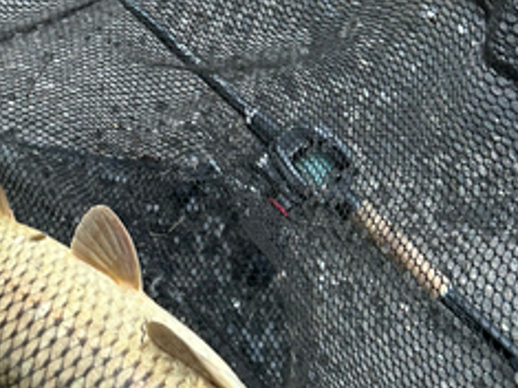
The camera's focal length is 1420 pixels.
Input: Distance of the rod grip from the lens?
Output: 113.8 centimeters.
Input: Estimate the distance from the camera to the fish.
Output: 108.1 centimeters.
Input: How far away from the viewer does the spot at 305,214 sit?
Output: 120.4 centimeters.
